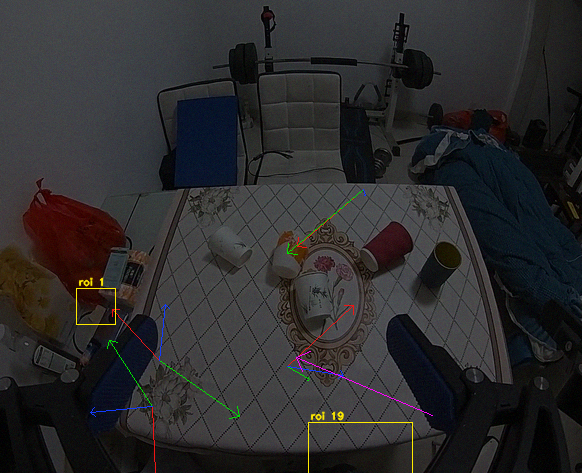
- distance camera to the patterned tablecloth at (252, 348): 525 mm
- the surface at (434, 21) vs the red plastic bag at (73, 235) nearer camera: the red plastic bag at (73, 235)
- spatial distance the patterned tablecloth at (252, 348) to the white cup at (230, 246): 227 mm
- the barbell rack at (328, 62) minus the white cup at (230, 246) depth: 1069 mm
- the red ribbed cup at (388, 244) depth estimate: 589 mm
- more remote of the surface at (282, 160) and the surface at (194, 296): the surface at (282, 160)
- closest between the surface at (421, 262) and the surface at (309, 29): the surface at (421, 262)
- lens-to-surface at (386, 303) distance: 577 mm
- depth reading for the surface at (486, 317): 534 mm
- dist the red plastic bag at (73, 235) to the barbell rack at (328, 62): 1871 mm
